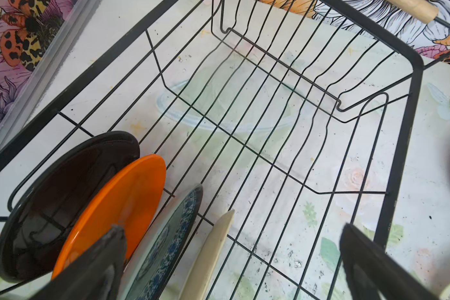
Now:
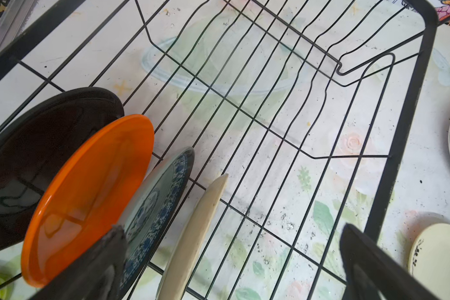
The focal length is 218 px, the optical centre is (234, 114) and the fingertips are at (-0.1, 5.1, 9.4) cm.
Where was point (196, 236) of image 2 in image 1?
[204, 271]
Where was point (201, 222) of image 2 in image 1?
[209, 257]
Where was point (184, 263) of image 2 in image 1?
[193, 298]
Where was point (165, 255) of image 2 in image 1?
[173, 293]
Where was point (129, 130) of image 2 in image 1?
[145, 169]
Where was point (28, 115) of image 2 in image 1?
[62, 158]
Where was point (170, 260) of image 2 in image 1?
[179, 295]
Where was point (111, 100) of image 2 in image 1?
[130, 141]
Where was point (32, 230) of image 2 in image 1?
[61, 262]
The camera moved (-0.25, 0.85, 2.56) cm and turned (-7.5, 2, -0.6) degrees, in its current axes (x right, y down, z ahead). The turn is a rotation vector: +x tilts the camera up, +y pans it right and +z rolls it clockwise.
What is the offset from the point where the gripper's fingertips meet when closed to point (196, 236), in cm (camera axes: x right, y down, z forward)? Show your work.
Same point in image 1: (204, 271)
Lens distortion: small
With the camera's turn undone = (204, 271) rotated by (7.5, -2, 0.6) degrees = (197, 232)
Disparity in y = 232 − 236 = -4 px, too small to triangulate
Depth ≈ 16.7 cm
Right of the camera ≈ -2.9 cm
Down from the camera ≈ 8.7 cm
From the fingertips = (right, down, depth) − fingertips = (-2.9, 8.7, 16.7) − (-0.1, 5.1, 9.4) = (-2.8, 3.6, 7.3) cm
Between the fingers? no
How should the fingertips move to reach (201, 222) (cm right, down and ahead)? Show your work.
Same point in image 1: (209, 257)
Lens distortion: small
With the camera's turn undone = (209, 257) rotated by (7.5, -2, 0.6) degrees = (202, 219)
Disparity in y = 219 − 222 = -3 px, too small to triangulate
Depth ≈ 17.5 cm
Right of the camera ≈ -2.6 cm
Down from the camera ≈ 8.1 cm
From the fingertips = (right, down, depth) − fingertips = (-2.6, 8.1, 17.5) − (-0.1, 5.1, 9.4) = (-2.5, 3.0, 8.1) cm
Between the fingers? no
